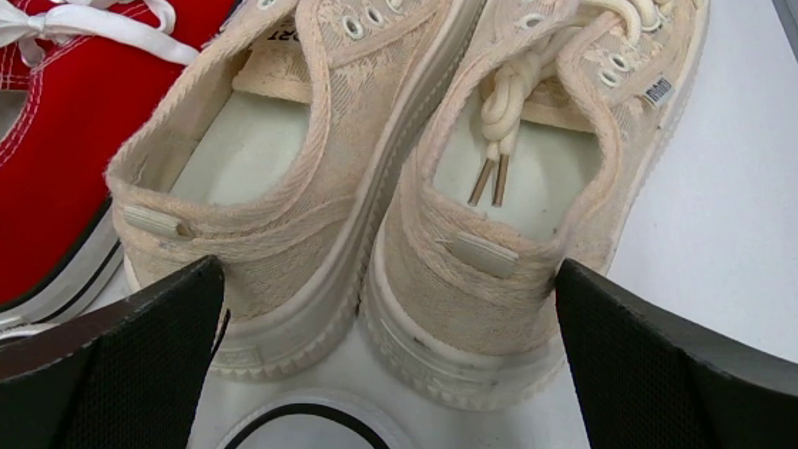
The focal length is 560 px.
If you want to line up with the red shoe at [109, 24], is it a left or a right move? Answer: Left
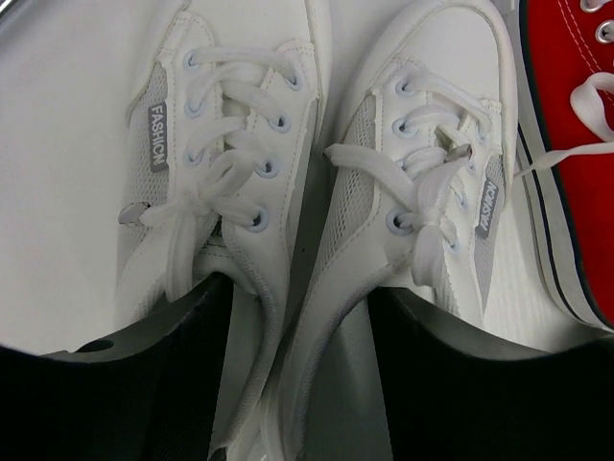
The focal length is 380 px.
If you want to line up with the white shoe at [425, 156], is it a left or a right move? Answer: Right
